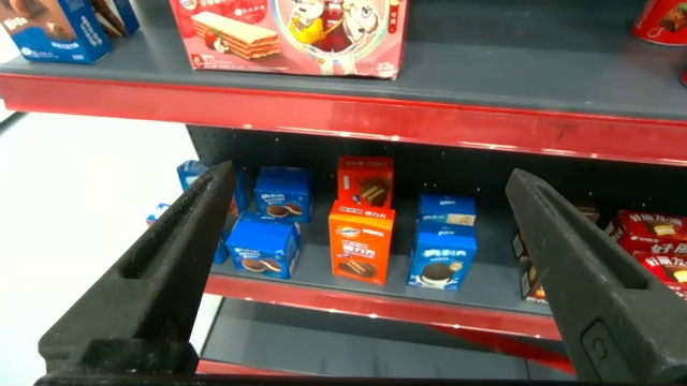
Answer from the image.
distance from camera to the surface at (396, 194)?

Approximately 83.2 centimeters

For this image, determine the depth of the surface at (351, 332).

Approximately 102.9 centimeters

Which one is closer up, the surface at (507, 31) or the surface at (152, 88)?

The surface at (152, 88)

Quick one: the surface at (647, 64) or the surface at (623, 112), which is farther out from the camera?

The surface at (647, 64)

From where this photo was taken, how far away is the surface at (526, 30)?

Approximately 46.2 centimeters

